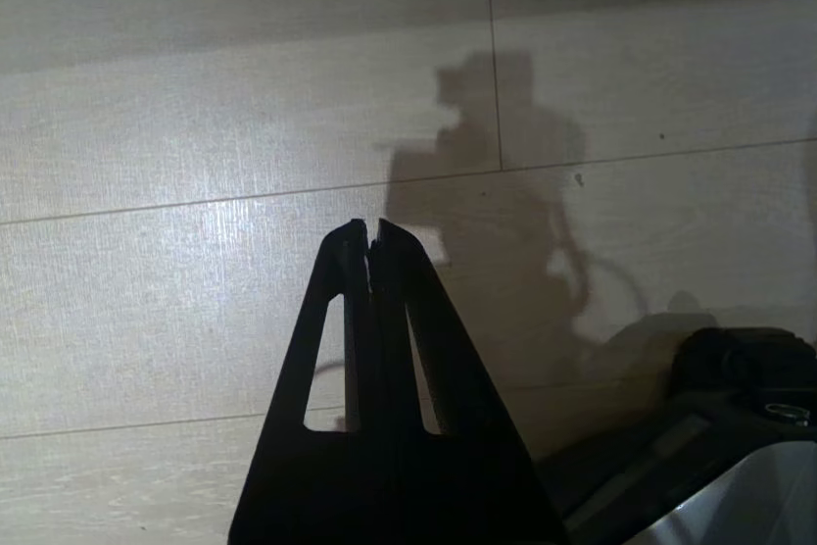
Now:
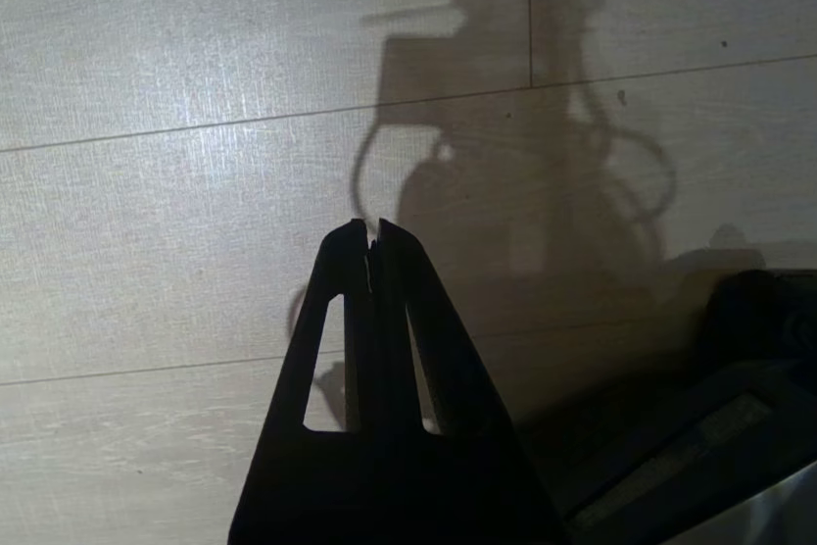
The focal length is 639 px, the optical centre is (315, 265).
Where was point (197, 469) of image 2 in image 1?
[199, 525]
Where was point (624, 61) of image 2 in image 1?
[578, 149]
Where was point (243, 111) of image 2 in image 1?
[254, 187]
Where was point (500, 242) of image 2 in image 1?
[480, 305]
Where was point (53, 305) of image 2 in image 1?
[75, 359]
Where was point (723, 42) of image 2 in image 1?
[660, 135]
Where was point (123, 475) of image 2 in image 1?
[127, 532]
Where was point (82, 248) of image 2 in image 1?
[106, 306]
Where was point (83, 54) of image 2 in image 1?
[121, 138]
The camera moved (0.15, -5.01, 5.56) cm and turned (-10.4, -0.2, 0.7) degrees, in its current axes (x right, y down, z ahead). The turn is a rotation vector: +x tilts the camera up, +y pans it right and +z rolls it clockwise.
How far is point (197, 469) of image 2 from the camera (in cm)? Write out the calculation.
In image 1: (199, 525)
Lens distortion: small
Without the rotation = (199, 525) rotated by (10.4, 0.2, -0.7) degrees = (210, 399)
Disparity in y = 399 − 469 = -70 px
Pixels from centre = 399 − 265 = 134 px
Depth = (focal length × move down − pixels from centre × move ahead) / disparity = (639 × (-5.01) − 134 × 5.56) / (-70) = (-3201.39 − 745.04) / (-70) = -3946.43 / (-70) = 56.4 cm
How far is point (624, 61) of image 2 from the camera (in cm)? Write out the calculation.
In image 1: (578, 149)
Lens distortion: small
Without the rotation = (578, 149) rotated by (10.4, 0.2, -0.7) degrees = (592, 20)
Disparity in y = 20 − 61 = -41 px
Pixels from centre = 20 − 265 = -245 px
Depth = (focal length × move down − pixels from centre × move ahead) / disparity = (639 × (-5.01) − (-245) × 5.56) / (-41) = (-3201.39 − (-1362.2)) / (-41) = -1839.19 / (-41) = 44.9 cm
